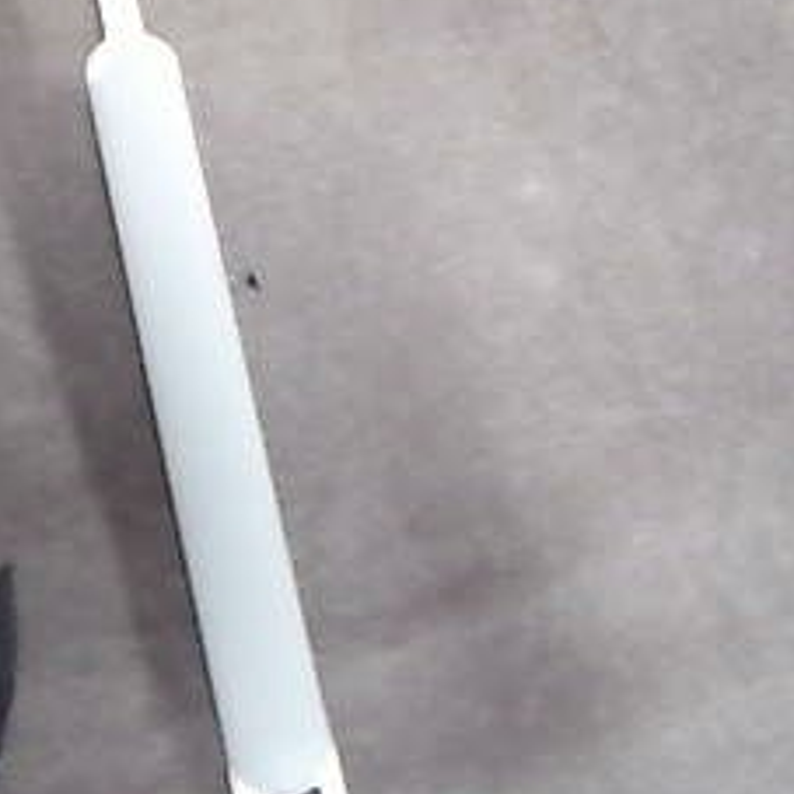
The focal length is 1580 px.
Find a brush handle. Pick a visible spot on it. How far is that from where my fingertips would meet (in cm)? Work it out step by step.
Where the fingertips would meet: at (462, 631), depth: about 13.3 cm
Brush handle: at (278, 743), depth: about 28.1 cm
Forward = object depth - fingertip depth = 28.1 - 13.3 = 14.8 cm
Right of the fingertips: about -3.3 cm
Down from the fingertips: about 5.0 cm
Total distance = sqrt(forward^2 + right^2 + down^2) = sqrt(14.8^2 + (-3.3)^2 + 5.0^2) = 16.0 cm
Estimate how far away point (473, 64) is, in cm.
37.5
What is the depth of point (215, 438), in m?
0.295
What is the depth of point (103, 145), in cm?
31.7
